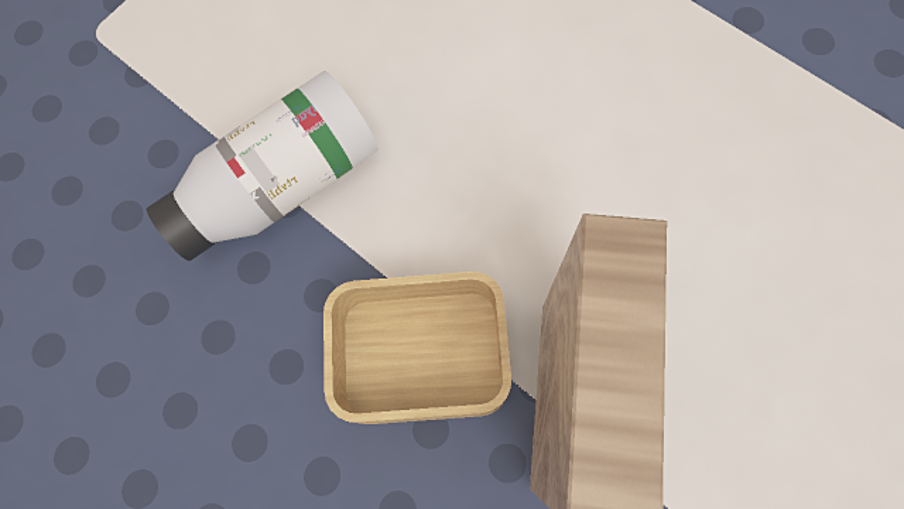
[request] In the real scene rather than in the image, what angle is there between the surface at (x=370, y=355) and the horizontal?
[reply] 0°
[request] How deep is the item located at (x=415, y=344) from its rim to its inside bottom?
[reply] 3 cm
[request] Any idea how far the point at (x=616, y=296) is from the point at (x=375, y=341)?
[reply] 15 cm
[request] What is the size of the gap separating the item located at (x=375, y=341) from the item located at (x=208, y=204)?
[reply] 5 cm
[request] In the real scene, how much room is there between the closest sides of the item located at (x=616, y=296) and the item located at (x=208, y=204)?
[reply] 10 cm
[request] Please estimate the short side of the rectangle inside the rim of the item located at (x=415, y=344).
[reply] 5 cm
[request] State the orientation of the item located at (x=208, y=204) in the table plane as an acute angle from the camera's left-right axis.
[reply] 37°
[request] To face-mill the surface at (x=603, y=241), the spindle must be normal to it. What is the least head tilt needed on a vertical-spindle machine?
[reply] 0°
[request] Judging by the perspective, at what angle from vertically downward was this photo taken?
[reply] 17°
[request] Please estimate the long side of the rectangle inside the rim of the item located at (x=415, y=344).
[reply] 7 cm
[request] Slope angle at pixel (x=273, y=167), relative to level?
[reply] 34°
